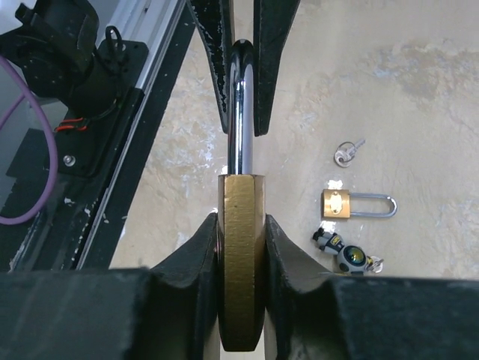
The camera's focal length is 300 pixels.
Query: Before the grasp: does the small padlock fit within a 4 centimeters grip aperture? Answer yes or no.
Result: yes
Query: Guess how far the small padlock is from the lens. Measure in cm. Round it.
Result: 30 centimeters
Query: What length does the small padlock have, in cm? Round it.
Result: 8 centimeters
